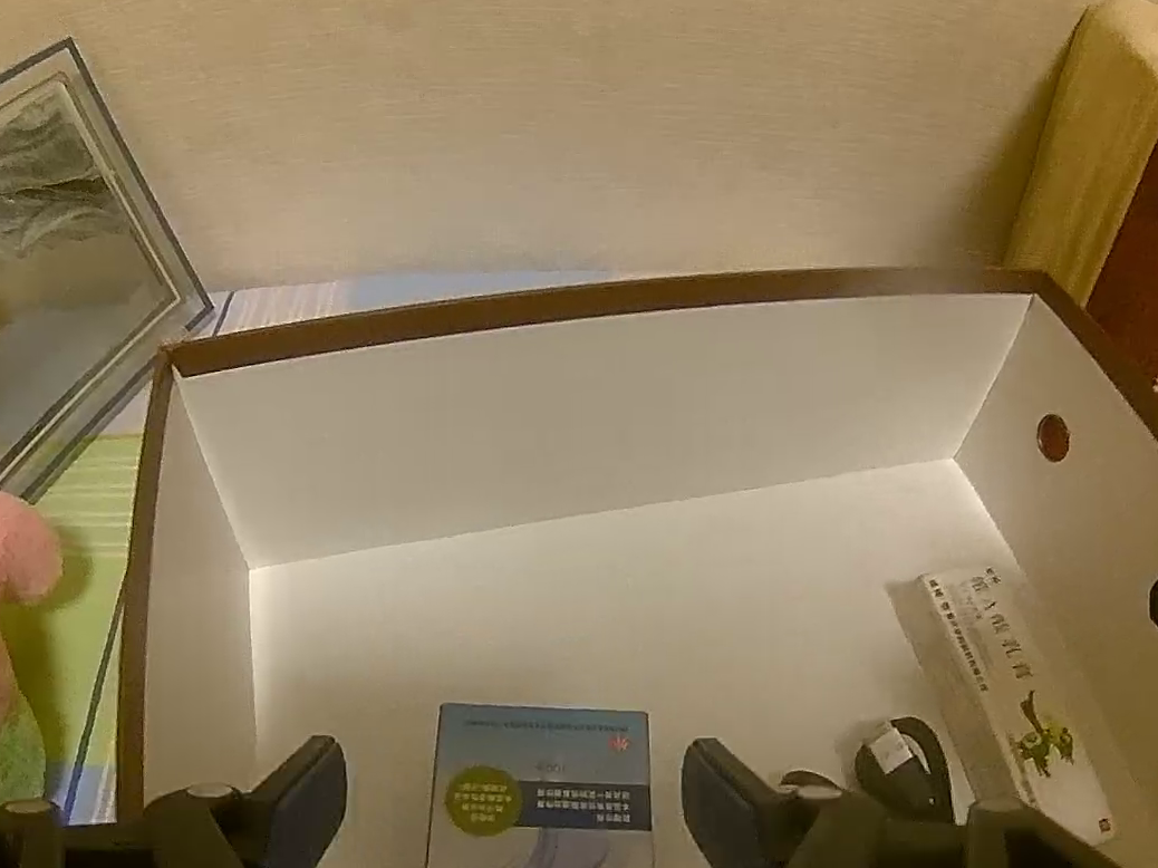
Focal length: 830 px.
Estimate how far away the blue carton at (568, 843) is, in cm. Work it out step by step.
True size: about 6.3 cm
Edge pixels: (429, 840), (651, 845)
Apparent size = sqrt((651 - 429)^2 + (845 - 840)^2) = 222 px
Depth = focal length * true size / apparent size = 830 * 6.3 / 222 = 23.6 cm
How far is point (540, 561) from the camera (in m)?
0.33
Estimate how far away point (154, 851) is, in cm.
8.3
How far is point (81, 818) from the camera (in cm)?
26.2
